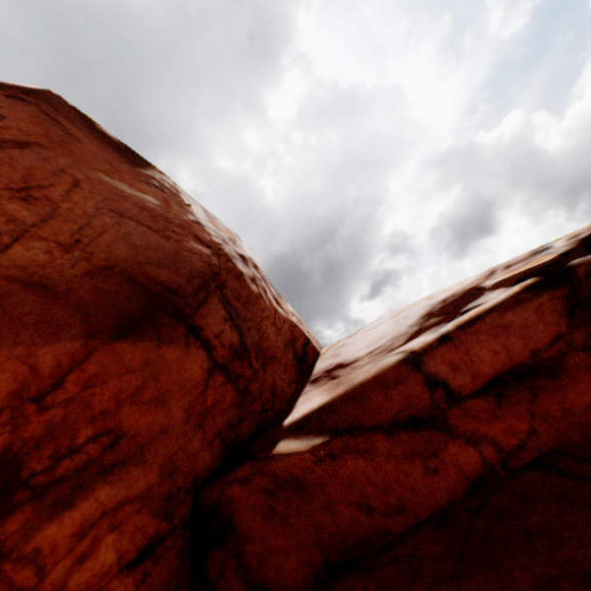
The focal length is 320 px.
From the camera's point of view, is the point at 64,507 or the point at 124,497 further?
the point at 124,497

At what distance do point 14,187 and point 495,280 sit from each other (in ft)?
30.0

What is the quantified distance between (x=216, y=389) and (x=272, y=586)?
293 cm

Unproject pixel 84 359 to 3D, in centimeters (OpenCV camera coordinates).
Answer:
(-283, 87, 435)

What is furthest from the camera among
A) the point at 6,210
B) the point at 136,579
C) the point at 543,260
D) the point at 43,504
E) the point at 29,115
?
the point at 29,115

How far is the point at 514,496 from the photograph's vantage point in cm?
380

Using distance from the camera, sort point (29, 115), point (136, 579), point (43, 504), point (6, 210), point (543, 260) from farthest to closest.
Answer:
point (29, 115), point (543, 260), point (6, 210), point (136, 579), point (43, 504)

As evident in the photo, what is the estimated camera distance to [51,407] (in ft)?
12.7

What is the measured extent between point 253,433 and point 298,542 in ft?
7.54

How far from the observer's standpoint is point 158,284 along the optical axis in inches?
220

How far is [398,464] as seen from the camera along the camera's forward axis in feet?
15.0

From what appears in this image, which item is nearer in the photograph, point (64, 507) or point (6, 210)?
point (64, 507)

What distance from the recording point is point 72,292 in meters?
4.75

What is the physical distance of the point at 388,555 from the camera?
3818 mm

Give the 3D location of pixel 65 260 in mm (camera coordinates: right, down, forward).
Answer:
(-3506, -525, 4965)

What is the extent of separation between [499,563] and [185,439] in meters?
4.33

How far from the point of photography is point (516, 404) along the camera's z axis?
4.70 metres

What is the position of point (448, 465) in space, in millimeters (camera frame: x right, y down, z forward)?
(2122, 2369, 4464)

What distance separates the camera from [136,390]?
4633mm

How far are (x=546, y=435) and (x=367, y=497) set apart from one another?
256 centimetres

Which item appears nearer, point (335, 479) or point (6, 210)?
point (335, 479)

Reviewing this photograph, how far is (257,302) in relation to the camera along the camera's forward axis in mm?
7877

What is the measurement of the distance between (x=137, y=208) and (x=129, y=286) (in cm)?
204
